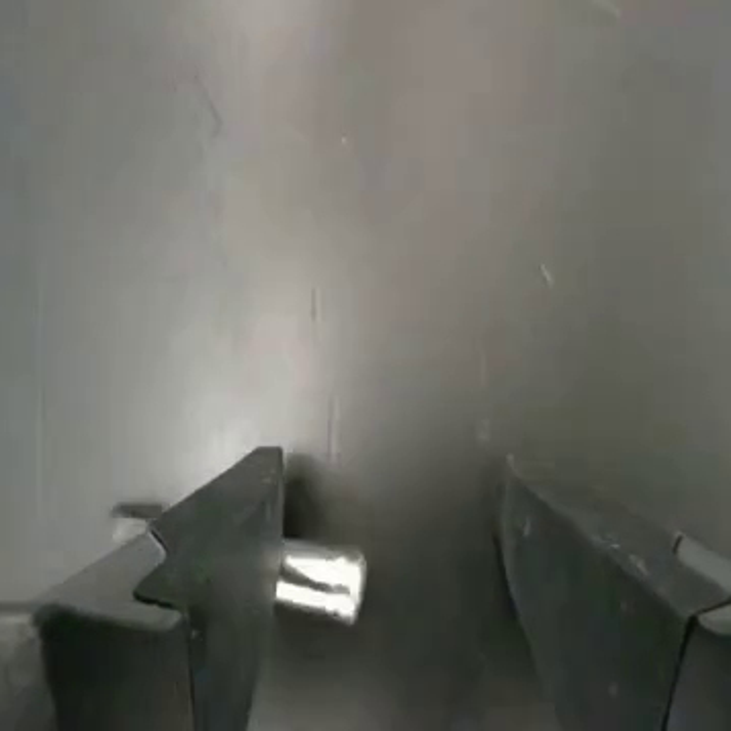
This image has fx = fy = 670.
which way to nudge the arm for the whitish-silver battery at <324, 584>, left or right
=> Left
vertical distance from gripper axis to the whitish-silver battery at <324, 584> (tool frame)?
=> Down: 0.7 inches
